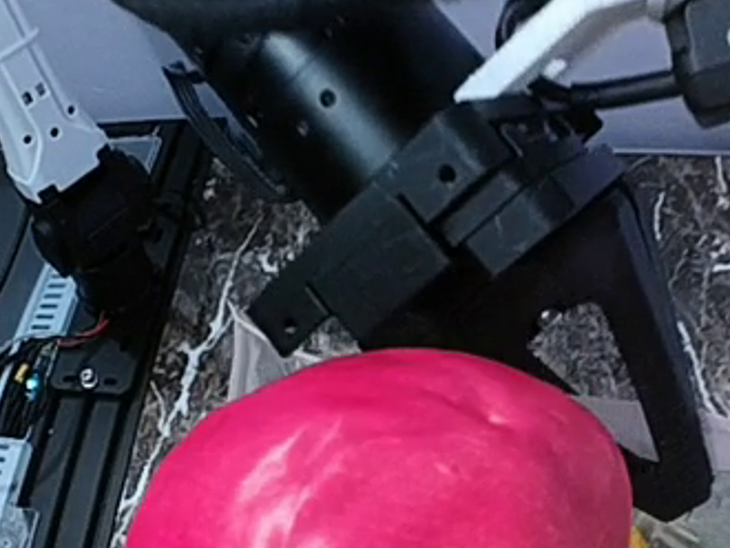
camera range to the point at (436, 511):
3.0 inches
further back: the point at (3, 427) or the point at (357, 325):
The point at (3, 427)
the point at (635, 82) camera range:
5.9 inches
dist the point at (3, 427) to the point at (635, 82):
20.7 inches
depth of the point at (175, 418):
20.7 inches
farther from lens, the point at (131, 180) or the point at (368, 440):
The point at (131, 180)
